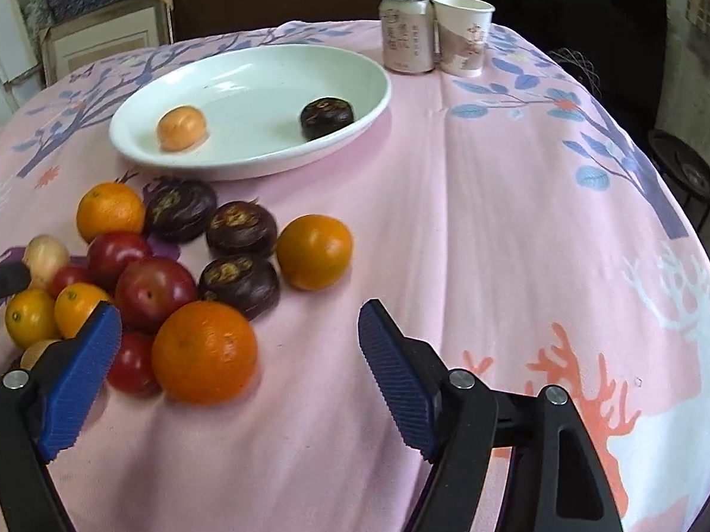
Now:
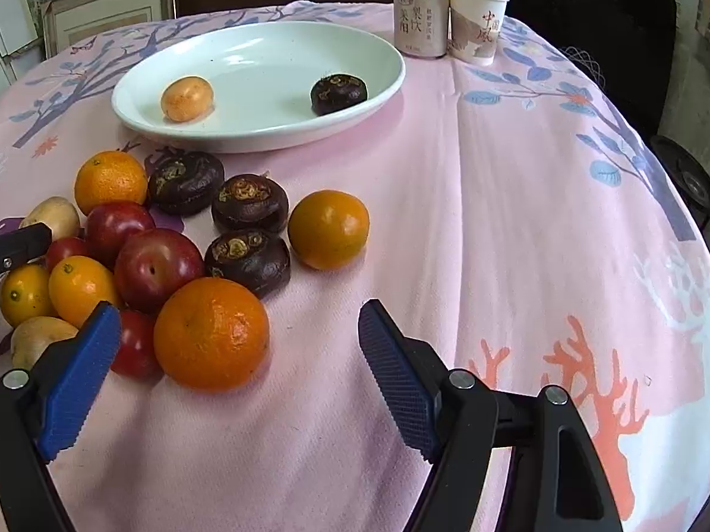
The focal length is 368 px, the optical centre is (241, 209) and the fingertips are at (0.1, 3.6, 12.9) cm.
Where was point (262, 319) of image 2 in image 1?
[250, 337]
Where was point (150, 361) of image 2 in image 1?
[149, 379]
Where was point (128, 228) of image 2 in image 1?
[127, 256]
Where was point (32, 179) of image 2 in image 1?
[35, 210]
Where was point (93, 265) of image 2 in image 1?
[95, 291]
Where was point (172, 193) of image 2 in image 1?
[168, 222]
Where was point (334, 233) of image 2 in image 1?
[318, 255]
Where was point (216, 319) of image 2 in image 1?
[207, 339]
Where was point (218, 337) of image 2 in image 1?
[209, 355]
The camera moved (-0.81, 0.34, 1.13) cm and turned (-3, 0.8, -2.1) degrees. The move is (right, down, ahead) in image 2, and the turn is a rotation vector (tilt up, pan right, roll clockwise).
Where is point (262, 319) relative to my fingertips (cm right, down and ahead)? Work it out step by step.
In image 1: (250, 337)
Lens distortion: small
With the camera's turn undone = (250, 337) rotated by (3, -0.8, 2.1) degrees = (240, 316)
Disparity in x = 240 - 262 = -22 px
Pixels from centre = 240 - 241 = -1 px
Depth = (focal length * move right - pixels from centre * move ahead) / disparity = (368 * (-0.81) - (-1) * 1.13) / (-22) = (-298.08 - (-1.13)) / (-22) = -296.95 / (-22) = 13.5 cm
Right of the camera: about 0.8 cm
Down from the camera: about 4.2 cm
Offset = (right, down, depth) - fingertips = (0.8, 4.2, 13.5) - (0.1, 3.6, 12.9) = (0.7, 0.6, 0.6) cm
Would closing now pinch that exact spot? yes
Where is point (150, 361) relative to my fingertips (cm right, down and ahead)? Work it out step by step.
In image 1: (149, 379)
Lens distortion: too large to triangulate
Depth: about 13.8 cm
Right of the camera: about -3.7 cm
Down from the camera: about 6.2 cm
Offset = (right, down, depth) - fingertips = (-3.7, 6.2, 13.8) - (0.1, 3.6, 12.9) = (-3.8, 2.6, 0.9) cm
Would closing now pinch that exact spot? no
